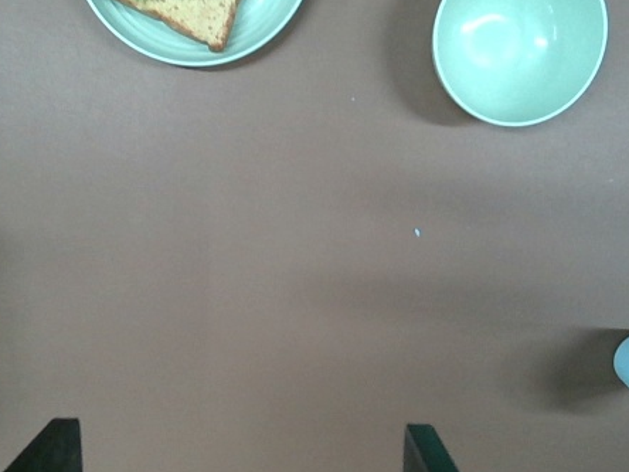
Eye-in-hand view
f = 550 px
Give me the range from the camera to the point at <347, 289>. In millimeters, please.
Around 521 millimeters

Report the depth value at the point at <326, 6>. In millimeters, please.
Around 472 millimeters

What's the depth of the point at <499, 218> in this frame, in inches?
Around 20.3 inches

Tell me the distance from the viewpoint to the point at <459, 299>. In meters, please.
Around 0.529 meters

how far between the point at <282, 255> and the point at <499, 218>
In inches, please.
Around 8.0 inches

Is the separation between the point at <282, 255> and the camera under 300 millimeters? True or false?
False

